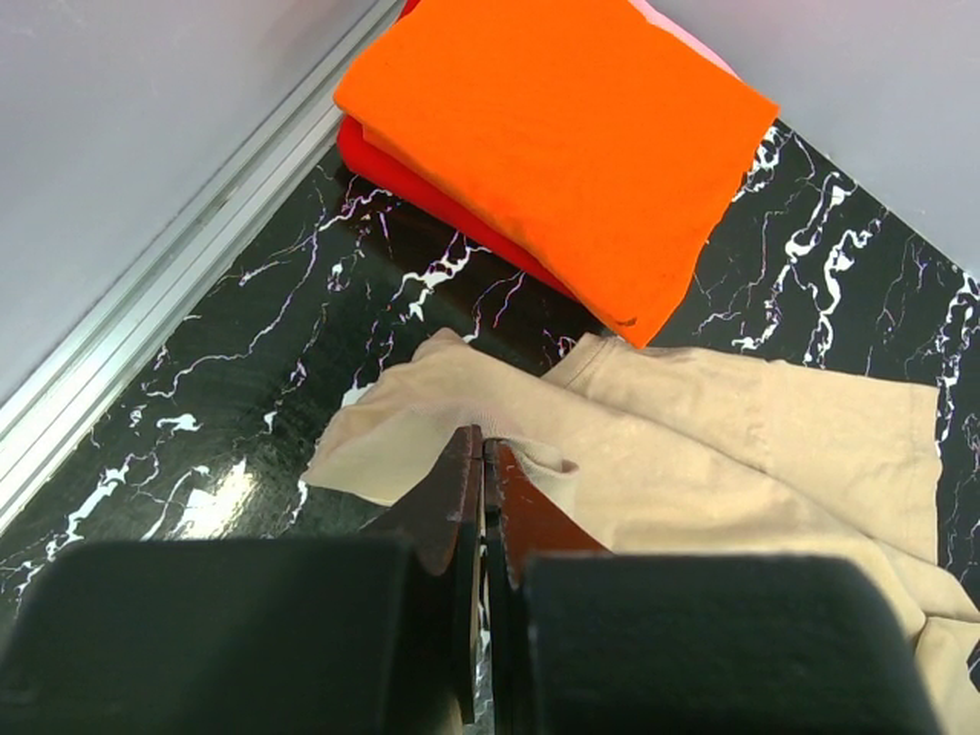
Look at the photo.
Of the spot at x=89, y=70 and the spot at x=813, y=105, the spot at x=813, y=105 is lower.
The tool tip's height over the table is 9.3 inches.
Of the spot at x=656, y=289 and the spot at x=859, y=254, the spot at x=859, y=254 is lower.
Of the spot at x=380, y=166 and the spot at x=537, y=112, the spot at x=380, y=166 is lower.
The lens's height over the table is 15.0 inches.
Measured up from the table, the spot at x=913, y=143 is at 2.3 inches.
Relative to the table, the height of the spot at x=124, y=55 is 4.2 inches.
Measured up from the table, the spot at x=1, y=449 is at 0.0 inches.
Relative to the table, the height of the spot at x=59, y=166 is 3.2 inches.
